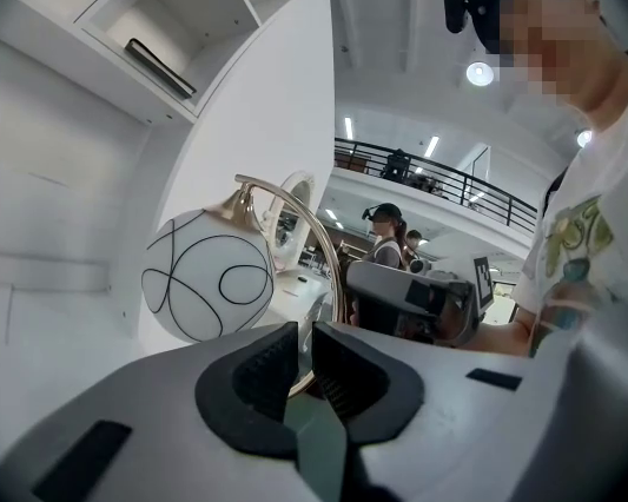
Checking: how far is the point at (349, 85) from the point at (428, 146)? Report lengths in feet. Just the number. 9.2
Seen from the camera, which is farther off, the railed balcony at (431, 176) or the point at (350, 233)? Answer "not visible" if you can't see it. point at (350, 233)
